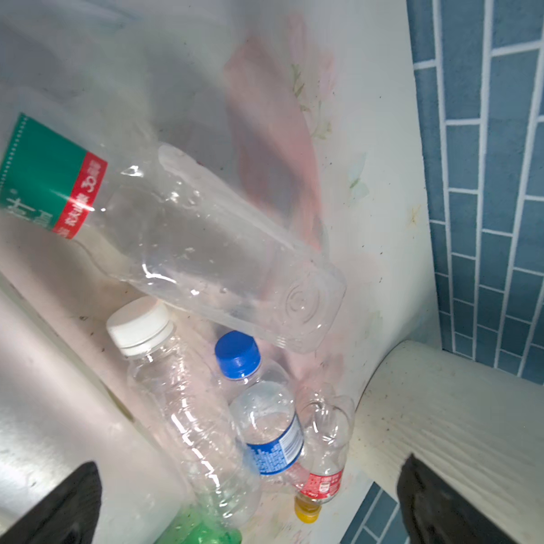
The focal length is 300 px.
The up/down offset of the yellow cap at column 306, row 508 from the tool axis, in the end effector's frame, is 11.1 inches down.
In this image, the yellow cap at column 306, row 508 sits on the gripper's right.
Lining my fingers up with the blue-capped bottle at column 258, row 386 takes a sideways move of 0.4 inches to the right.
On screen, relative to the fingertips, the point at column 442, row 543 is lower.
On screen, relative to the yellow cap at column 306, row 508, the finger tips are higher.
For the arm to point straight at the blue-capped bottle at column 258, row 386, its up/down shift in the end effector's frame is 2.9 inches down.
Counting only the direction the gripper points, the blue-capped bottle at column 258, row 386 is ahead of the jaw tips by 4.7 inches.
